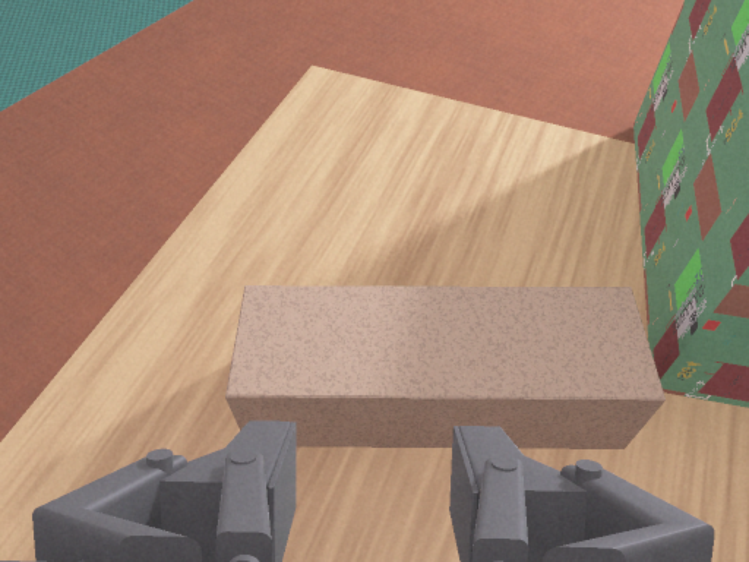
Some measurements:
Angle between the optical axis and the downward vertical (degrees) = 37°
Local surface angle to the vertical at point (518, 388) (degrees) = 89°
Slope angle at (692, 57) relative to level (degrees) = 90°
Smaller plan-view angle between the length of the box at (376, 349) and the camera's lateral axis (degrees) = 1°
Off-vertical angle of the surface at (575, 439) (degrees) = 0°
